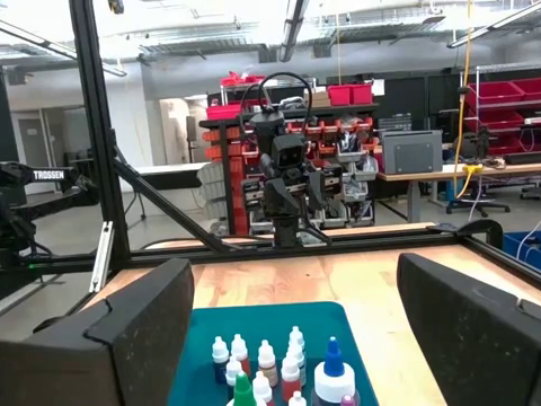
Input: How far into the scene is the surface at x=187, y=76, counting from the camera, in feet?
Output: The depth is 14.4 feet.
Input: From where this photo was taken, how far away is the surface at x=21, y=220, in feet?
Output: The depth is 2.4 feet.
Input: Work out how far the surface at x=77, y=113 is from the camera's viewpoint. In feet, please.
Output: Maybe 14.2 feet.
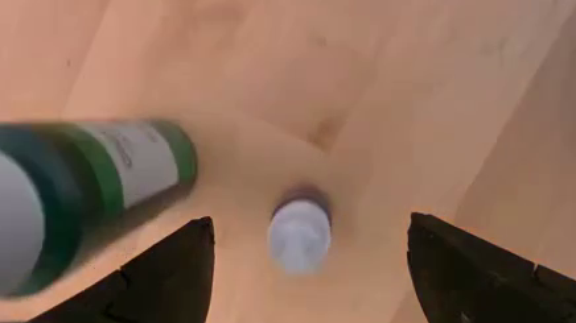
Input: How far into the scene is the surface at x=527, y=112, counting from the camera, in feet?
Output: The depth is 0.5 feet.
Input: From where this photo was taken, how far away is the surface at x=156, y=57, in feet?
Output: The depth is 0.5 feet.
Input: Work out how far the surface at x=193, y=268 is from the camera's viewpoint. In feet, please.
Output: Maybe 0.3 feet.
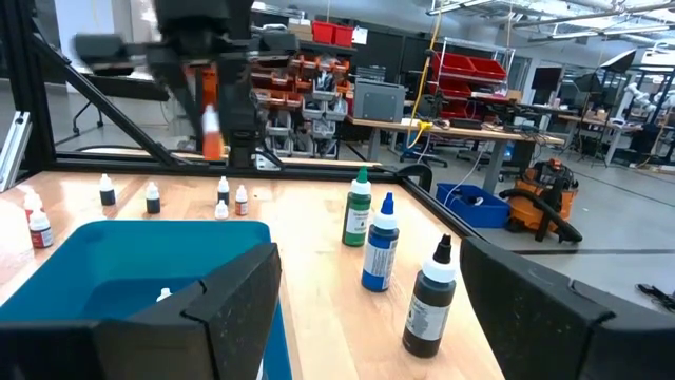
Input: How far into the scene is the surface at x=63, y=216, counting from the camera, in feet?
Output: The depth is 1.6 feet.
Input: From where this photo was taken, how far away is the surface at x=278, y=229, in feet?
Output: The depth is 1.7 feet.
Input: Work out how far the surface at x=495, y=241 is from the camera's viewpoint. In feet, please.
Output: Maybe 8.0 feet.
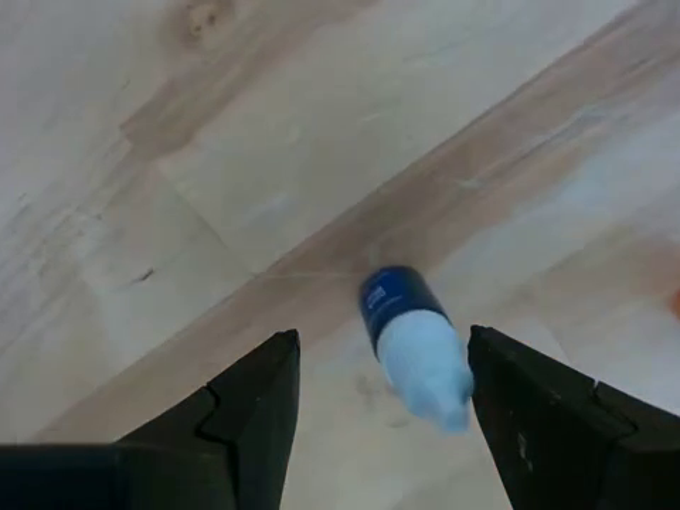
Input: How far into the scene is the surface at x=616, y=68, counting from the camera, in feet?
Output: The depth is 0.4 feet.
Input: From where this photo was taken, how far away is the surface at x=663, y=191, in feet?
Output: The depth is 0.4 feet.
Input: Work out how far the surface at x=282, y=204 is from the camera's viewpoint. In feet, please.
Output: Maybe 0.4 feet.
